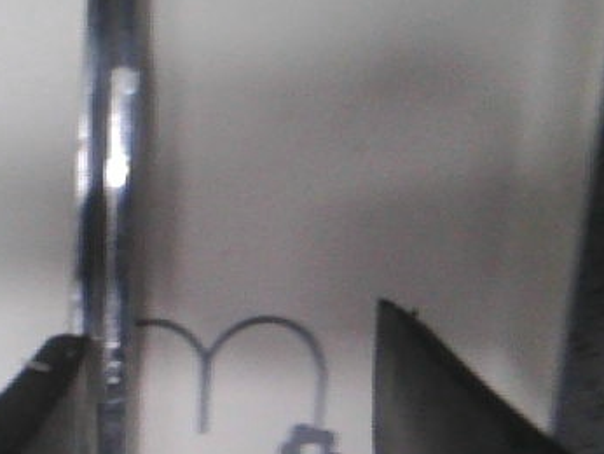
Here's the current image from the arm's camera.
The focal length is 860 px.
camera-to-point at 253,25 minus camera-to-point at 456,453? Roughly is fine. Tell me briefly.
About 6 cm further away.

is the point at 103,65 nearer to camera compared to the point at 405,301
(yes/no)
yes

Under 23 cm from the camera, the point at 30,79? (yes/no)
yes

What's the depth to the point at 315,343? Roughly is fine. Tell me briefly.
The point at 315,343 sits about 17 cm away.

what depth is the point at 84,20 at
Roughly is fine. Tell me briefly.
It's 14 cm away.

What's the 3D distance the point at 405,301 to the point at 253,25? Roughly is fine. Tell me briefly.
About 6 cm apart.

